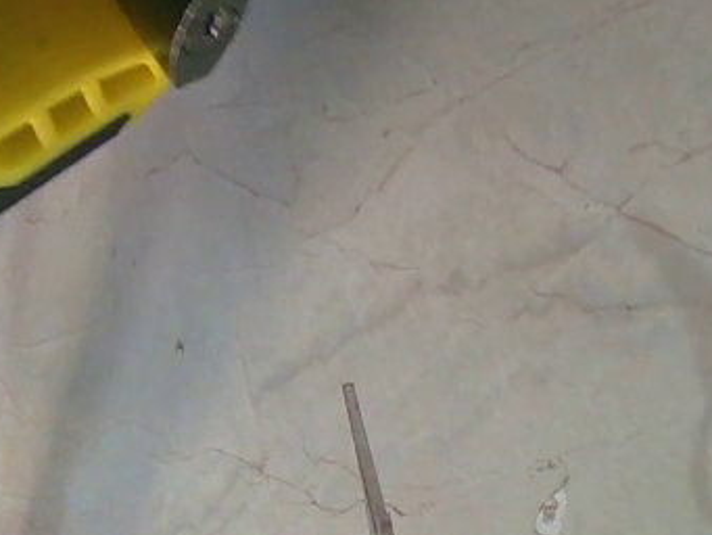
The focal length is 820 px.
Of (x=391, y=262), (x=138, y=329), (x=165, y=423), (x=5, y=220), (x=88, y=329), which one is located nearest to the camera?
(x=391, y=262)

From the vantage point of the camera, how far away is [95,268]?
29.8cm

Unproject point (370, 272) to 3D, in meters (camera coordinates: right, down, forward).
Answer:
(0.003, 0.001, 0.183)

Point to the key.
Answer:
(368, 481)

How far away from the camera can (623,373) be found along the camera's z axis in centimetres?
13.2

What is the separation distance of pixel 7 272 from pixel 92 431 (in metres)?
0.120

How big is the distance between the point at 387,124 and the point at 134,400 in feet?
0.437

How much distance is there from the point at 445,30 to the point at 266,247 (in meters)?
0.074

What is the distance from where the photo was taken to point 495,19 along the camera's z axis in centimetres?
16.3

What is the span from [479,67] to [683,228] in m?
0.057

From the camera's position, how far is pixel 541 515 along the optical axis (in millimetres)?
141

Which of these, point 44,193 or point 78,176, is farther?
point 44,193

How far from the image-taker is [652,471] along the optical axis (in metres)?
0.126

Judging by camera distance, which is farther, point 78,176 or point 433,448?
point 78,176

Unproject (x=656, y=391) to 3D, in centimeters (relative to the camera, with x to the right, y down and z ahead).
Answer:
(4.7, 2.0, 12.7)

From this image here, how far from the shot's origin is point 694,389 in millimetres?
122

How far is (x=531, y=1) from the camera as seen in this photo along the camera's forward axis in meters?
0.156

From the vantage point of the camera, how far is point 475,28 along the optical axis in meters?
0.167
